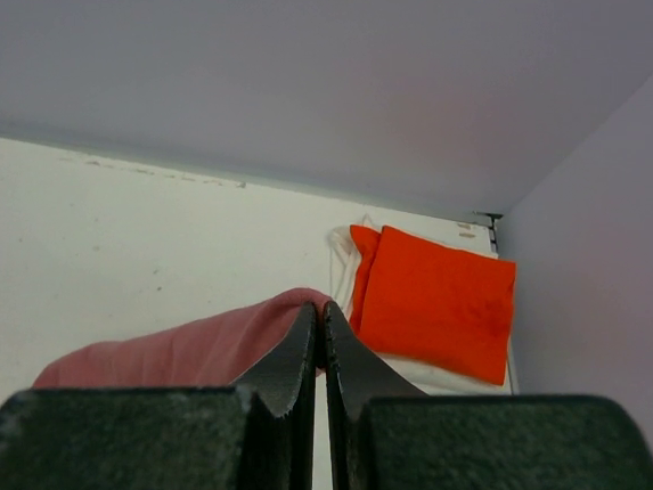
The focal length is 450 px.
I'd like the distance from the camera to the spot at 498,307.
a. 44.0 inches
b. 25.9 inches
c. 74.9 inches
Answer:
b
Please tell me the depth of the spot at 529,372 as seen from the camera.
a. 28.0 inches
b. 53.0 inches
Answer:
a
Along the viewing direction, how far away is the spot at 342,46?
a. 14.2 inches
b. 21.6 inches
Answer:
b
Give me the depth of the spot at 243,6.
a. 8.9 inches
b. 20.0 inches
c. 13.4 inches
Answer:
b
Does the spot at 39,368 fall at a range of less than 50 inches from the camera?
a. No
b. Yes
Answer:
b
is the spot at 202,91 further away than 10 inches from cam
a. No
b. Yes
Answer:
b
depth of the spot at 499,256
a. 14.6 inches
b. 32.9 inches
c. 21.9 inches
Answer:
b
